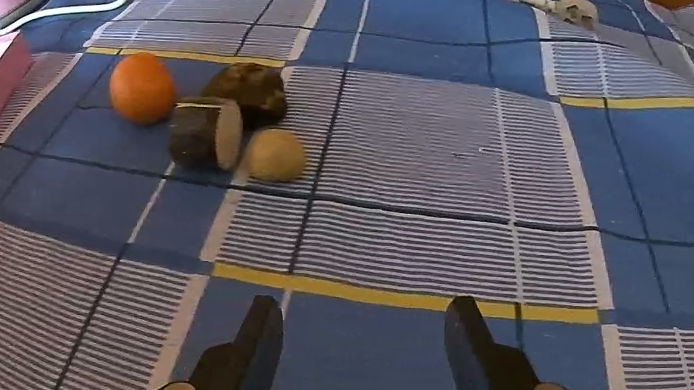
Q: The blue checked cloth at (x=521, y=188) is the goal: which vertical direction on screen gets the dark lumpy fruit at (x=248, y=90) there?
A: up
B: down
A: B
Q: Moving the blue checked cloth at (x=521, y=188) toward the loose plug: up or down, as seen in the picture?
A: up
B: down
A: A
Q: To get the loose plug over to the dark lumpy fruit at (x=248, y=90), would it have to go right or left in the image?
A: left
B: right
A: A
Q: camera fixed. does the blue checked cloth at (x=521, y=188) move left or right to get centred horizontally?
A: right
B: left
A: B
